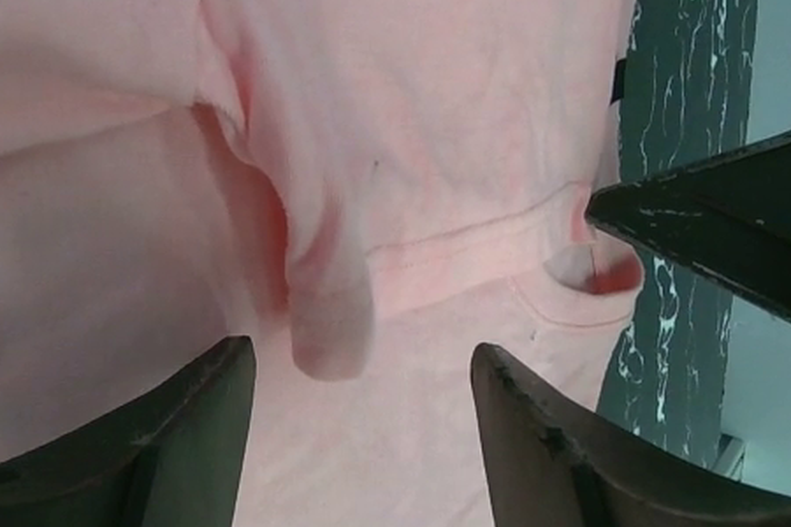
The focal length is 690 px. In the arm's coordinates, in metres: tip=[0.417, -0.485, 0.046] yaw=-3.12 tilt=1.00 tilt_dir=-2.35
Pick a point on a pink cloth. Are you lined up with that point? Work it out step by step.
Pink cloth: at (152, 99)
Spot straight below the gripper: (336, 351)
Error right in the picture: about -0.033 m
Error up in the picture: about 0.054 m
Picture right, in the arm's axes = (cos(yaw), sin(yaw)) = (cos(-3.12), sin(-3.12)) = (-1.000, -0.022)
Picture up, in the arm's axes = (-sin(yaw), cos(yaw)) = (0.022, -1.000)
Move = error right * picture right + error up * picture up = -0.033 * (-1.000, -0.022) + 0.054 * (0.022, -1.000) = (0.034, -0.053) m
New position = tip + move = (0.417, -0.485) + (0.034, -0.053) = (0.451, -0.538) m
Distance to move = sqrt(0.034^2 + (-0.053)^2) = 0.063 m
Lined up (within 0.02 m)? 0.063 >= 0.02, so no
